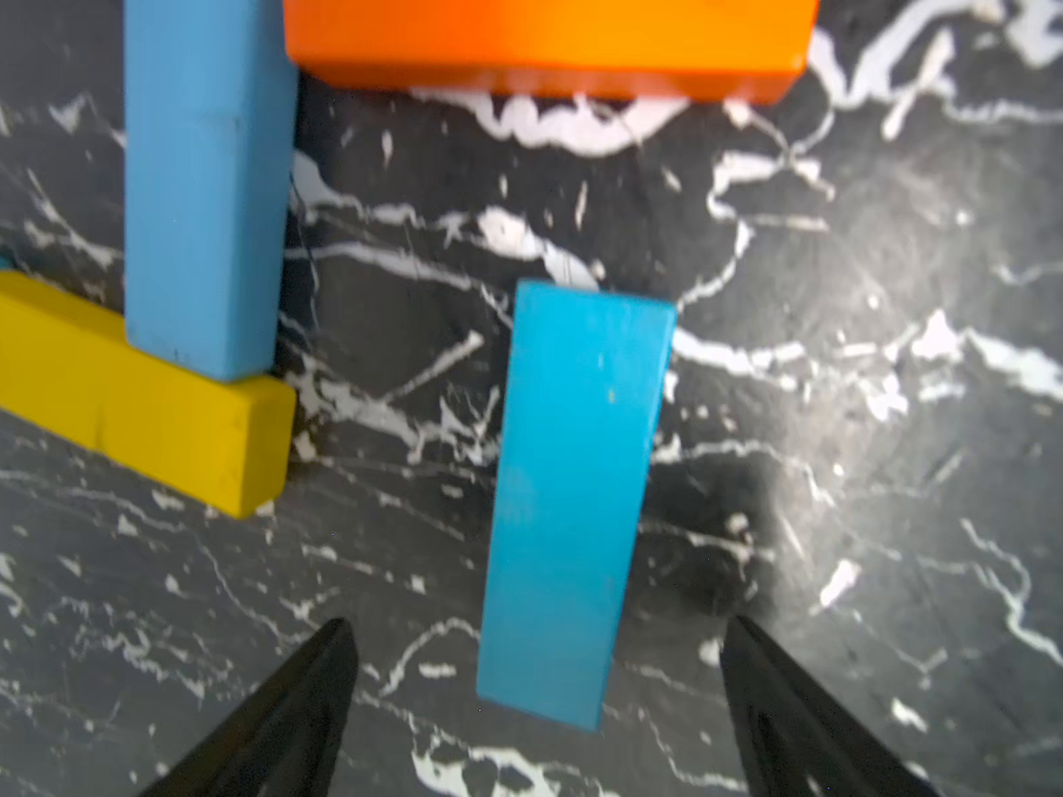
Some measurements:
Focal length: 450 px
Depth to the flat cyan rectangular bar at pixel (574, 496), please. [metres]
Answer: 0.087 m
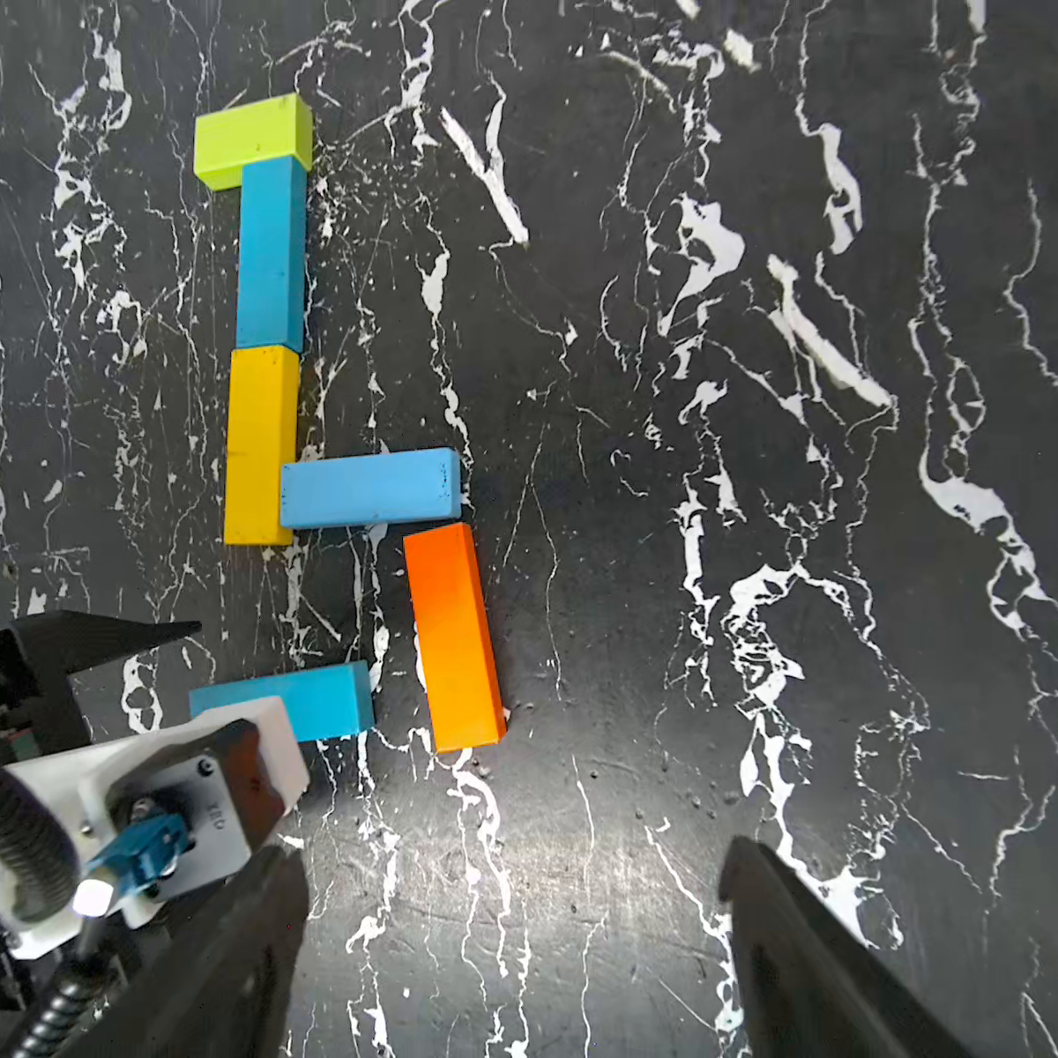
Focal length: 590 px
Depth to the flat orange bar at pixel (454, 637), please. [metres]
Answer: 0.255 m
